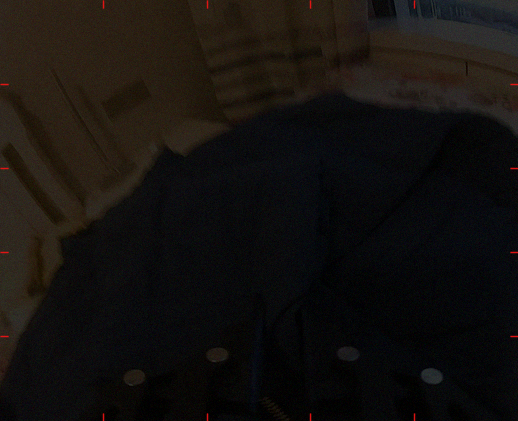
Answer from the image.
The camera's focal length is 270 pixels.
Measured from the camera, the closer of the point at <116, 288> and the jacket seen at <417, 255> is the jacket seen at <417, 255>.
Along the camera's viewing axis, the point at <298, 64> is 637 mm out.
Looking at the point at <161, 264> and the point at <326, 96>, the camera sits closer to the point at <161, 264>.
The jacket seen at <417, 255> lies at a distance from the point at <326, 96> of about 174 mm.
